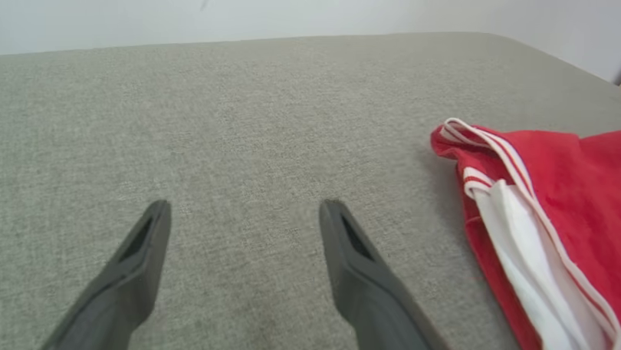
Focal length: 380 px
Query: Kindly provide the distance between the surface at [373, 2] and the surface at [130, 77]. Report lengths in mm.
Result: 511
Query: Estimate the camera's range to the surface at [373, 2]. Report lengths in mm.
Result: 657
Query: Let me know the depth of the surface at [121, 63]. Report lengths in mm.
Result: 283
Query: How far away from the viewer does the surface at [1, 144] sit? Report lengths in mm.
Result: 172
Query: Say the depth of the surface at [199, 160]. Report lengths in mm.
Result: 195
